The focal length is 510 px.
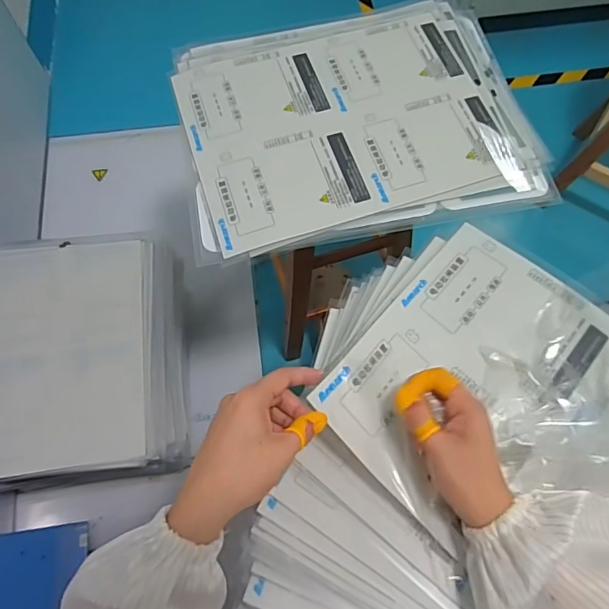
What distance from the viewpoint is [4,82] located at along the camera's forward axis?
118.8 cm

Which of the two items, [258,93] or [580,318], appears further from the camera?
[258,93]

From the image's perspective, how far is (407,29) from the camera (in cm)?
66.3

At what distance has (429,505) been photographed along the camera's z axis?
0.440m

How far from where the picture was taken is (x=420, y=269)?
0.538 m

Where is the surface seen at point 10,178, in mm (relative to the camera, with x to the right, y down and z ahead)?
(-698, -301, 1191)

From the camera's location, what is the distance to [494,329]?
50.7cm

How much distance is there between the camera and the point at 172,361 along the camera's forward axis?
939mm

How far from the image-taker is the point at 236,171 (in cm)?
59.0

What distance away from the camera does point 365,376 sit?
0.464 metres

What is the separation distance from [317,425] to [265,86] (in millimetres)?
434

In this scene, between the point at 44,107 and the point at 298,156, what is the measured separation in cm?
119.7

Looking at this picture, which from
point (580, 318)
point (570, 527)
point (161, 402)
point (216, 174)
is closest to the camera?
point (570, 527)

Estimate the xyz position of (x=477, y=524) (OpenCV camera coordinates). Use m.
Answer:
(0.130, 0.163, 0.391)

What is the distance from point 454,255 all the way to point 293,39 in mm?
377

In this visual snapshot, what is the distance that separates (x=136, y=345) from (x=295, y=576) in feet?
1.781

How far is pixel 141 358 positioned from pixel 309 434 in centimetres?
54.4

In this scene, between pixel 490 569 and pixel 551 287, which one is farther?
pixel 551 287

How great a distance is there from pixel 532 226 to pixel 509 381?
100.0cm

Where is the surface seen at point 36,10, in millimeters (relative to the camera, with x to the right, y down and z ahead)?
(-803, -882, 1457)

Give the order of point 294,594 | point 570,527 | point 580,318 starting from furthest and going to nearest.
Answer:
1. point 580,318
2. point 294,594
3. point 570,527

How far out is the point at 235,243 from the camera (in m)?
0.564

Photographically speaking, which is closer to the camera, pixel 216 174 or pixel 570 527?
pixel 570 527
